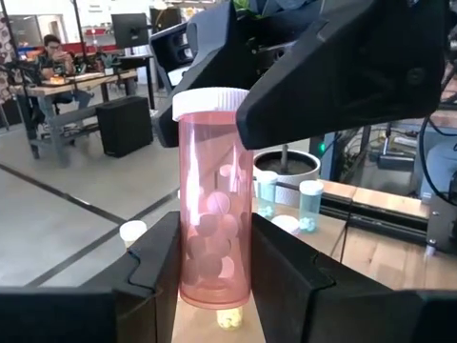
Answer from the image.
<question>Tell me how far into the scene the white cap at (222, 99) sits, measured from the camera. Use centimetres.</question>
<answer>Close to 9.0 cm.</answer>
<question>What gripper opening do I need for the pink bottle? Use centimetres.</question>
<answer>Looks like 2.2 cm.</answer>
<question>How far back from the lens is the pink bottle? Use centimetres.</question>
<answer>The pink bottle sits about 9.3 cm away.</answer>
